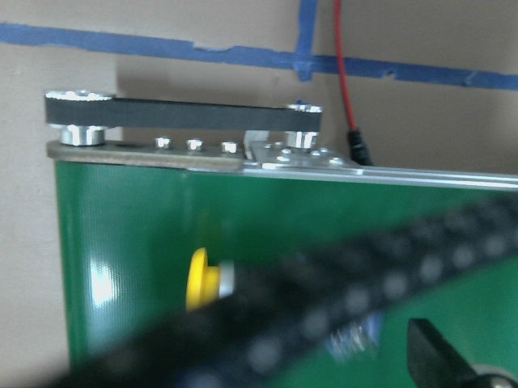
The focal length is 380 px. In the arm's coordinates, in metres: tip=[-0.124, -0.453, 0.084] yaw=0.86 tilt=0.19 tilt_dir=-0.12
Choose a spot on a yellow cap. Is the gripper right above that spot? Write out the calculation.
Yellow cap: pixel (202, 279)
Where the gripper would land: (290, 329)
Gap right in the image ≈ -0.037 m
Gap up in the image ≈ 0.021 m
Image right, in the arm's axes = (cos(yaw), sin(yaw)) = (cos(0.86), sin(0.86)) = (0.652, 0.758)
Image up, in the arm's axes = (-sin(yaw), cos(yaw)) = (-0.758, 0.652)
Move = gap right × image right + gap up × image up = -0.037 × (0.652, 0.758) + 0.021 × (-0.758, 0.652) = (-0.040, -0.014) m
New position = tip + move = (-0.124, -0.453) + (-0.040, -0.014) = (-0.164, -0.467) m
Distance to move = √((-0.040)² + (-0.014)²) = 0.042 m
Lined up (within 0.02 m)? 0.042 ≥ 0.02, so no
